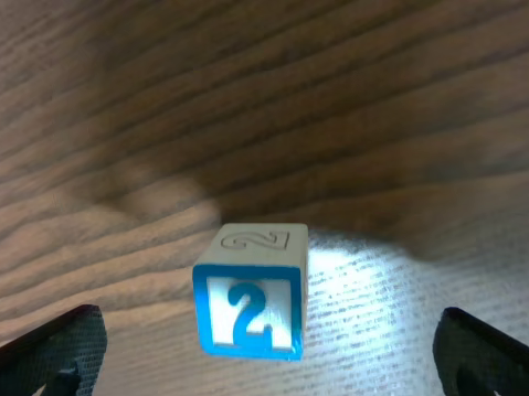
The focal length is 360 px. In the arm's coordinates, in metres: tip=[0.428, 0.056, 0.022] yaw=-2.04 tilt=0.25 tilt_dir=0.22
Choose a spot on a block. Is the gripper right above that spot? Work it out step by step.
Block: at (250, 275)
Spot straight below the gripper: (263, 324)
Gap right in the picture ≈ -0.004 m
Gap up in the picture ≈ 0.015 m
Picture right, in the arm's axes = (cos(yaw), sin(yaw)) = (cos(-2.04), sin(-2.04)) = (-0.452, -0.892)
Picture up, in the arm's axes = (-sin(yaw), cos(yaw)) = (0.892, -0.452)
Move = gap right * picture right + gap up * picture up = -0.004 * (-0.452, -0.892) + 0.015 * (0.892, -0.452) = (0.015, -0.003) m
Goal = tip + move = (0.428, 0.056) + (0.015, -0.003) = (0.443, 0.053) m
Distance to move = sqrt(0.015^2 + (-0.003)^2) = 0.015 m
Lined up (within 0.02 m)? 0.015 < 0.02, so yes
